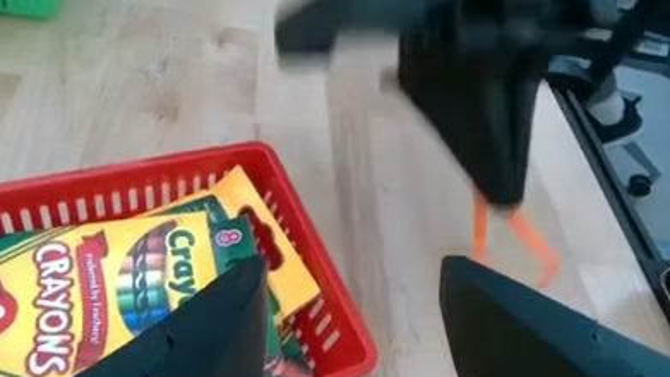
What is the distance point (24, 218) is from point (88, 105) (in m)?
0.121

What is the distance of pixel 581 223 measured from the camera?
0.352m

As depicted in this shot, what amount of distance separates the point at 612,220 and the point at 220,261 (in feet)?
0.865

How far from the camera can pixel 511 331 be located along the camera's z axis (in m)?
0.080

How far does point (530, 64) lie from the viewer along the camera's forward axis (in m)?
0.242

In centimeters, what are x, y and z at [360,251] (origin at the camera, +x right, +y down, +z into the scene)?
(1.3, 3.3, 29.6)

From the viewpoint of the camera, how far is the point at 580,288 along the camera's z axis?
1.039 feet

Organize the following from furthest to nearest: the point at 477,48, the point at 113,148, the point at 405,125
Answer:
the point at 405,125, the point at 113,148, the point at 477,48

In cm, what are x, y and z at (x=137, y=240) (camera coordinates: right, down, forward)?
(-7.6, 2.0, 21.1)

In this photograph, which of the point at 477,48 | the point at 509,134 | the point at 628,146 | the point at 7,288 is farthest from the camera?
the point at 628,146

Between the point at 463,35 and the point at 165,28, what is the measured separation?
24.2cm

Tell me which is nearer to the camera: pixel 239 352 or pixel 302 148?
pixel 239 352

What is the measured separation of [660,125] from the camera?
2.012 metres

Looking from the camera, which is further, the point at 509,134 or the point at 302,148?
the point at 302,148

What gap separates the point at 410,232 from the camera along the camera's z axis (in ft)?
1.027

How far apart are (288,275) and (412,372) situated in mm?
83

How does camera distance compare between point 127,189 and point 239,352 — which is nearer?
point 239,352

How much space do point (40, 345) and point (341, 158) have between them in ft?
0.660

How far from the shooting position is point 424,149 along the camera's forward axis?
0.360 meters

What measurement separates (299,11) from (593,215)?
0.839 feet

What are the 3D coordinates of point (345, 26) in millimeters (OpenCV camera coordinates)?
(3, -53, 181)

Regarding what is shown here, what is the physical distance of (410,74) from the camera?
24.7 cm

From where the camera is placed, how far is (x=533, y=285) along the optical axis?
0.310 m
